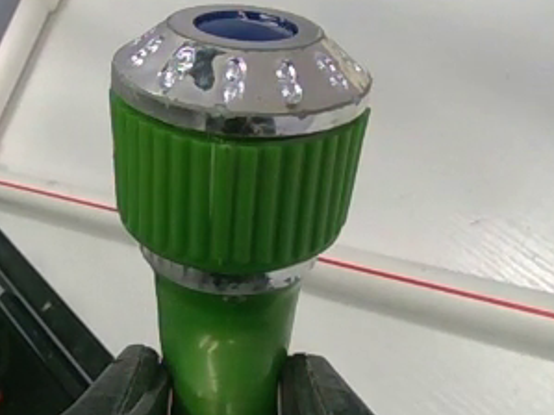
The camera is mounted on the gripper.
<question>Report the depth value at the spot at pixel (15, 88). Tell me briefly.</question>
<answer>Roughly 666 mm from the viewpoint.</answer>
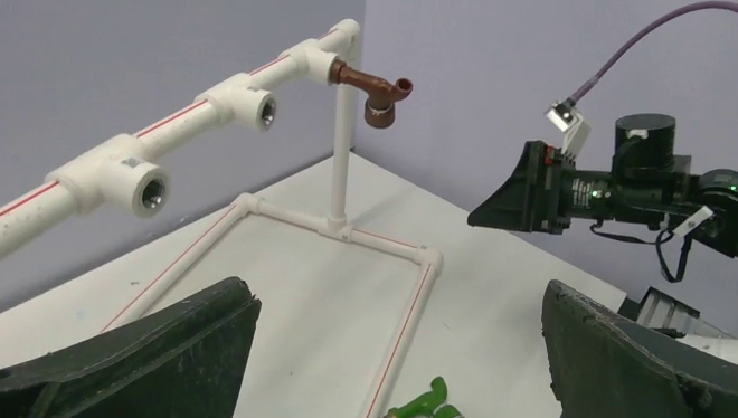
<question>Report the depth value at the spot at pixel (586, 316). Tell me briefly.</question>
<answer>Roughly 104 mm from the viewpoint.</answer>
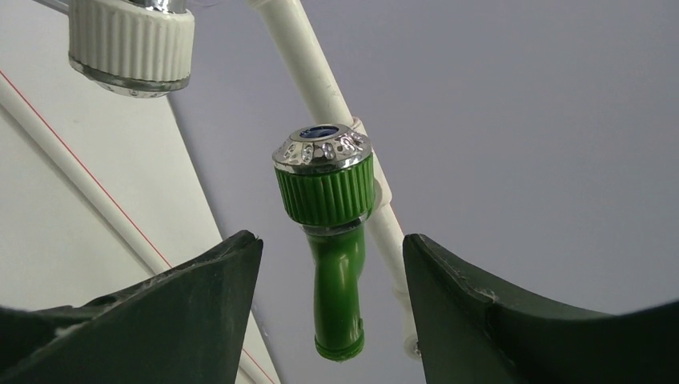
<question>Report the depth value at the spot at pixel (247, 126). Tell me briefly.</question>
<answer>Roughly 719 mm from the viewpoint.</answer>
